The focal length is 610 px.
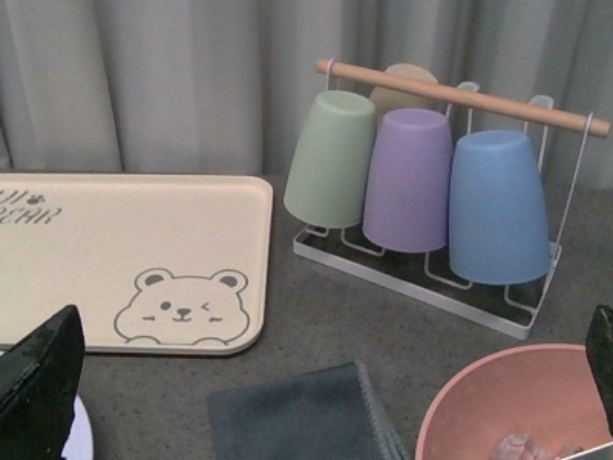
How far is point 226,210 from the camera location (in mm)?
679

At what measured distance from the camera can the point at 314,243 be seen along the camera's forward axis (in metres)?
0.62

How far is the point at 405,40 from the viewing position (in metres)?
0.68

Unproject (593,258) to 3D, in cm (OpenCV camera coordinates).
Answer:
(28.5, 2.7, 62.4)

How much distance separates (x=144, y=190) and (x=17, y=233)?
0.484 feet

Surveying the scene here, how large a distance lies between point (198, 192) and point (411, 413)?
369 millimetres

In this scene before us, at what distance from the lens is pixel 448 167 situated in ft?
1.62

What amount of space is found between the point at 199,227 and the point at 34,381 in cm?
57.6

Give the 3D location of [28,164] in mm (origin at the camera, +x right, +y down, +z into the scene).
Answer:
(-355, -83, 754)

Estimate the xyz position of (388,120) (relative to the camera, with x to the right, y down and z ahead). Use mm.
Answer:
(67, -90, 501)

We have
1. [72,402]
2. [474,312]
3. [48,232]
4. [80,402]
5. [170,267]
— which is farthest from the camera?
[48,232]

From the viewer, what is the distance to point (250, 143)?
2.398 ft

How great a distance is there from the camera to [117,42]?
0.66 m

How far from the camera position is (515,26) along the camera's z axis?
66.1 centimetres

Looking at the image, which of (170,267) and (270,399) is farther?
(170,267)

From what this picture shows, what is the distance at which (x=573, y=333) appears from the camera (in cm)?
53.6

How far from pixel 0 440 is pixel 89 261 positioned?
1.814 ft

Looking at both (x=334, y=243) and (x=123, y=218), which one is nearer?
(x=334, y=243)

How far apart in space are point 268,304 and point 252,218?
0.14 meters

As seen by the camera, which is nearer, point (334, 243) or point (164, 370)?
point (164, 370)

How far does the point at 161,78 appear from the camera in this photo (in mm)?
674

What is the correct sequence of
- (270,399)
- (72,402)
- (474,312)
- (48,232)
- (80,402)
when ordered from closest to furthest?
(72,402), (80,402), (270,399), (474,312), (48,232)

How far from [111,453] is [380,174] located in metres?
0.29
